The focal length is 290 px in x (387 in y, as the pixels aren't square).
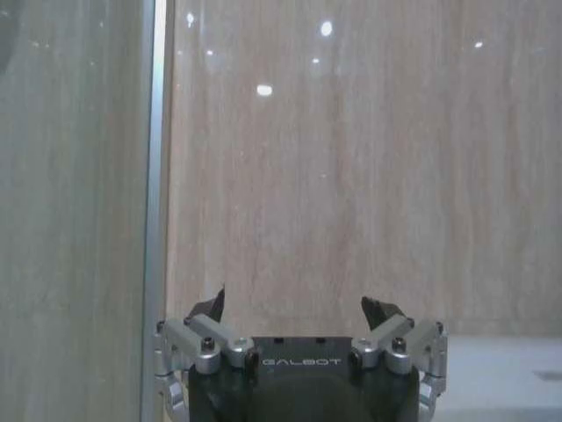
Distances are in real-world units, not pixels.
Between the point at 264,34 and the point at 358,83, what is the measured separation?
22.5 cm

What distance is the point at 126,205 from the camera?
0.540m

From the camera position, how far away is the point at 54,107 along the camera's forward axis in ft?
1.891

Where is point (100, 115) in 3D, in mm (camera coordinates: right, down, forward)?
(-363, -151, 572)

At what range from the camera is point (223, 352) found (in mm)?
124

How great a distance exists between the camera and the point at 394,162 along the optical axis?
0.627 metres

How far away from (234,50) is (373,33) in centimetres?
31.7

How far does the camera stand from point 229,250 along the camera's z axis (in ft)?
1.923

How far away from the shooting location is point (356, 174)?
0.622 m

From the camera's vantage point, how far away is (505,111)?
634mm

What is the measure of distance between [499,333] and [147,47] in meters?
0.855

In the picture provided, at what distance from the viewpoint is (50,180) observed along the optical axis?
56.4 centimetres

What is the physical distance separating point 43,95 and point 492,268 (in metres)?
0.972

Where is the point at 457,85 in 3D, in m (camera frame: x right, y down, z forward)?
(0.401, -0.222, 0.641)

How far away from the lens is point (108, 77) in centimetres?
57.7

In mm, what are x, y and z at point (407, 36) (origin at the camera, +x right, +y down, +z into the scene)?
(291, -310, 652)

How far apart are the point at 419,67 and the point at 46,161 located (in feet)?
2.638

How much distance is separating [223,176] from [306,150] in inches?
7.21
